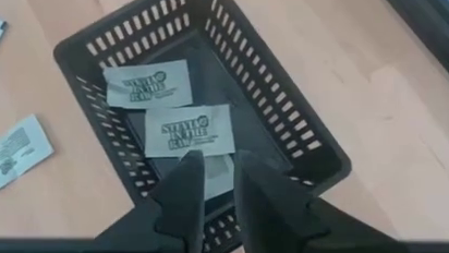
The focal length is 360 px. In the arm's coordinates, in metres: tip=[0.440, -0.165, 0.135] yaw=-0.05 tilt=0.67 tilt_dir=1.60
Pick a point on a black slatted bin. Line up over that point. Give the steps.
Black slatted bin: at (184, 22)
Where the gripper would land: (207, 203)
Gap right in the image ≈ -0.014 m
Gap up in the image ≈ 0.127 m
Image right, in the arm's axes = (cos(yaw), sin(yaw)) = (cos(-0.05), sin(-0.05)) = (0.999, -0.050)
Image up, in the arm's axes = (-sin(yaw), cos(yaw)) = (0.050, 0.999)
Move = gap right × image right + gap up × image up = -0.014 × (0.999, -0.050) + 0.127 × (0.050, 0.999) = (-0.008, 0.128) m
Goal = tip + move = (0.440, -0.165) + (-0.008, 0.128) = (0.432, -0.037) m
Length of the move = √((-0.008)² + 0.128²) = 0.128 m
Already lined up (within 0.02 m)? 0.128 ≥ 0.02, so no
